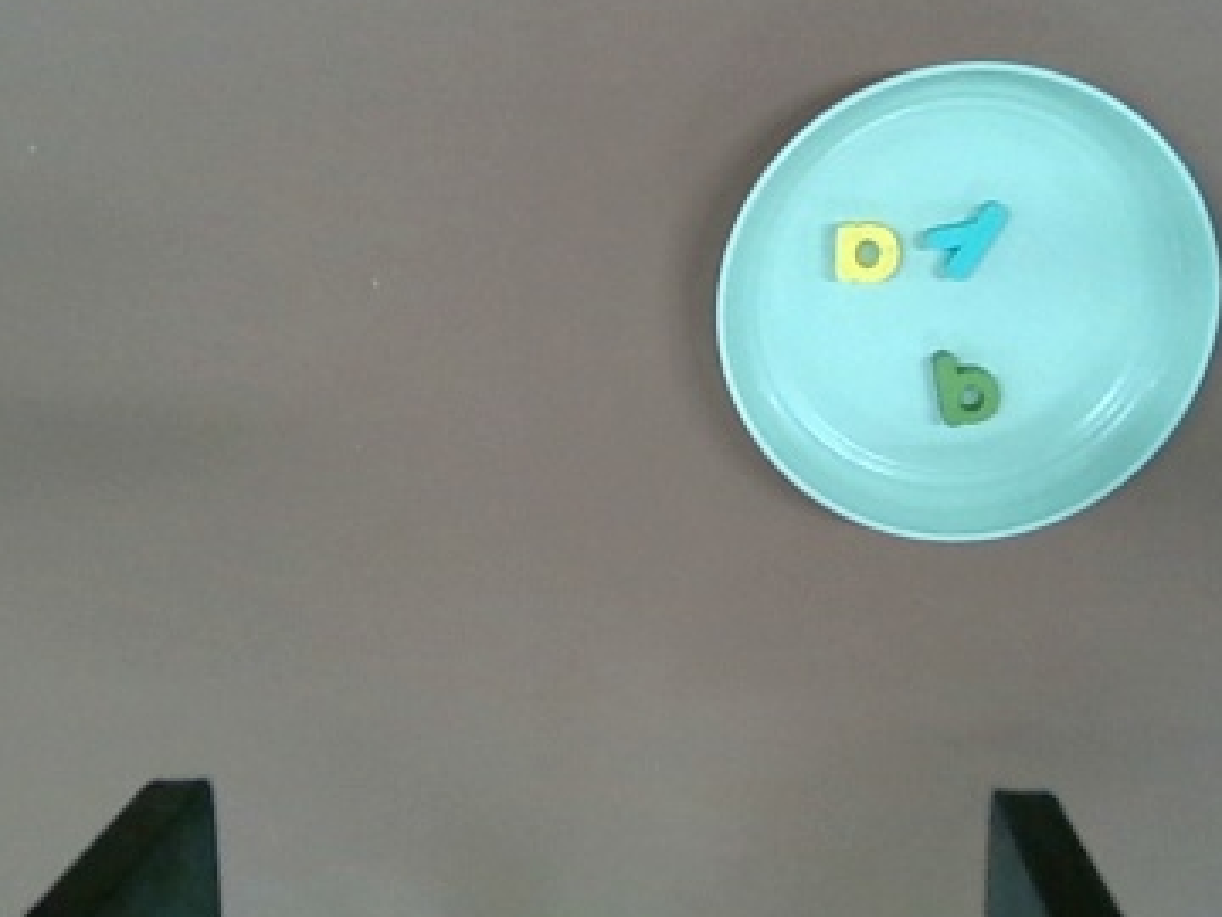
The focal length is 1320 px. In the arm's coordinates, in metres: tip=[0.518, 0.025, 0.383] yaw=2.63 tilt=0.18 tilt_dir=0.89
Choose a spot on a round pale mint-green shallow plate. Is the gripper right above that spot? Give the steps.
Round pale mint-green shallow plate: at (1087, 310)
Spot straight below the gripper: (692, 213)
Offset right in the picture: about 0.159 m
Offset up in the picture: about -0.039 m
Picture right, in the arm's axes = (cos(yaw), sin(yaw)) = (cos(2.63), sin(2.63)) = (-0.872, 0.490)
Picture up, in the arm's axes = (-sin(yaw), cos(yaw)) = (-0.490, -0.872)
Move = offset right * picture right + offset up * picture up = 0.159 * (-0.872, 0.490) + (-0.039) * (-0.490, -0.872) = (-0.120, 0.112) m
New position = tip + move = (0.518, 0.025) + (-0.120, 0.112) = (0.398, 0.137) m
Length of the move = sqrt((-0.120)^2 + 0.112^2) = 0.164 m
Lined up (within 0.02 m)? 0.164 >= 0.02, so no
